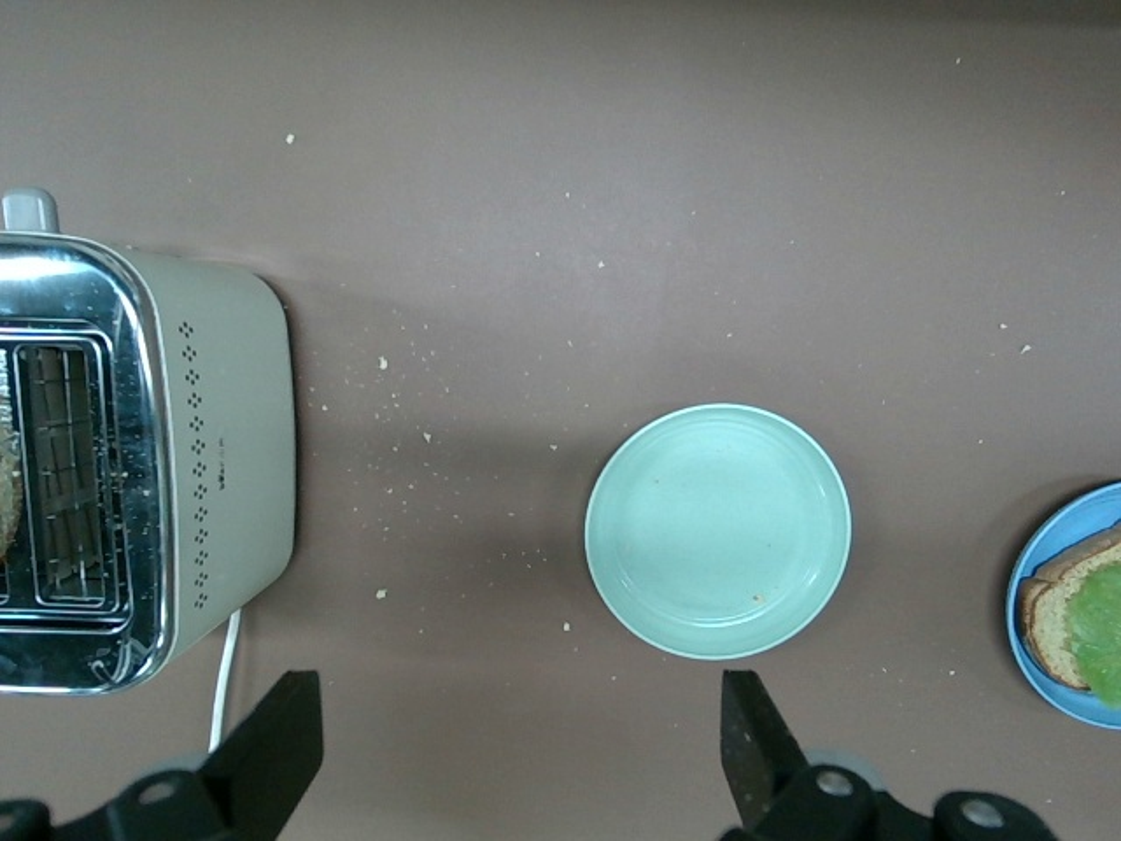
* **distance camera to the toaster:** 35 centimeters.
* **estimated depth of the blue plate at pixel 719,530:** 52 centimeters.
* **the toaster at pixel 149,412 ↔ the blue plate at pixel 719,530 distance:** 38 centimeters.
* **true width of the blue plate at pixel 719,530:** 20 centimeters.
